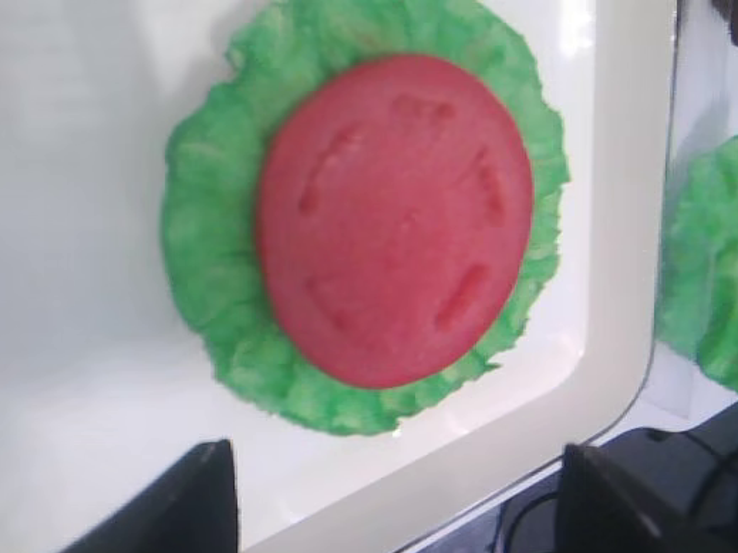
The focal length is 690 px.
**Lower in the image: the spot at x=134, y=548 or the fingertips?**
the spot at x=134, y=548

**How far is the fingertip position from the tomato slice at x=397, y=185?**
69 millimetres

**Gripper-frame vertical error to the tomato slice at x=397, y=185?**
up by 38 millimetres

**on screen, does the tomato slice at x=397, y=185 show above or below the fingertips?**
above

